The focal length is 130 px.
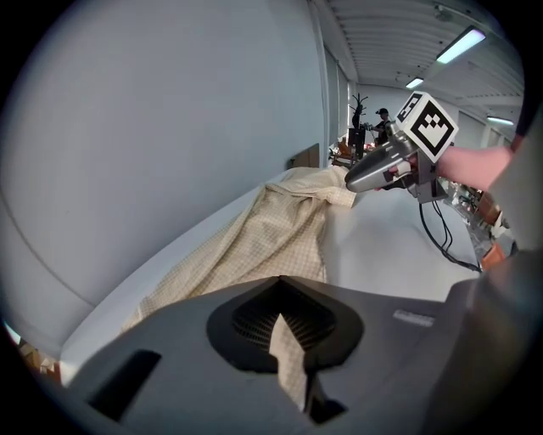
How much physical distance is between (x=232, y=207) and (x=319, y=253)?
253 millimetres

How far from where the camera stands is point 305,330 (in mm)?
77

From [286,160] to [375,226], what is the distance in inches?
25.84

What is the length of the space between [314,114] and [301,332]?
130.8 centimetres

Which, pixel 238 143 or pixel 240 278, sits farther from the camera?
pixel 238 143

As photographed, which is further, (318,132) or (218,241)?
(318,132)

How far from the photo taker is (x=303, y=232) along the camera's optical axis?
0.220m

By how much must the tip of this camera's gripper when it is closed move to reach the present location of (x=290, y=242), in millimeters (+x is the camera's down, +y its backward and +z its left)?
(-9, -97, -19)

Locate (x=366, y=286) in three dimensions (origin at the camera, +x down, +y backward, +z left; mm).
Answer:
(90, -130, -116)

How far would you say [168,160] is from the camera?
27.0 cm

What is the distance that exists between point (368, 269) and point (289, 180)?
31.5 centimetres

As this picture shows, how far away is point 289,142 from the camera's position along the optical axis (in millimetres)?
715

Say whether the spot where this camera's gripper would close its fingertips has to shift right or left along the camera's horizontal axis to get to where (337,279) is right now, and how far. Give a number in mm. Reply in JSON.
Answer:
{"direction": "right", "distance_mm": 75}

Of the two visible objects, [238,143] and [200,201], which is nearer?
[200,201]

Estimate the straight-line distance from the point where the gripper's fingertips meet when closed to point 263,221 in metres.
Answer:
0.135

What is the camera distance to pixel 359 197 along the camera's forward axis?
279 millimetres

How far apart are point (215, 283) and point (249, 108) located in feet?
1.939

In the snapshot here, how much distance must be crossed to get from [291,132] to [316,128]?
50.1 centimetres

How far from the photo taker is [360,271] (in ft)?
0.490

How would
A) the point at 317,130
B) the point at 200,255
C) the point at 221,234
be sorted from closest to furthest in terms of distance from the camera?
the point at 200,255
the point at 221,234
the point at 317,130

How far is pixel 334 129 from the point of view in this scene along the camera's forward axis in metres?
2.141

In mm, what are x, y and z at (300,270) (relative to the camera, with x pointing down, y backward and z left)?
(75, -165, -36)

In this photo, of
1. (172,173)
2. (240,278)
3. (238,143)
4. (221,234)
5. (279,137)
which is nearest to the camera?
(240,278)

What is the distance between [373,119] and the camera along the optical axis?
2.590m

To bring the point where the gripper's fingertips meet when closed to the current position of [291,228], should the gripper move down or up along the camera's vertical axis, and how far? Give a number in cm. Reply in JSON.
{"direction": "up", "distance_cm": 3.0}

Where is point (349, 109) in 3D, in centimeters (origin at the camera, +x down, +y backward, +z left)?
(-294.5, -261.4, -206.0)

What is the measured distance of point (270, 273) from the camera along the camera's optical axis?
0.170m
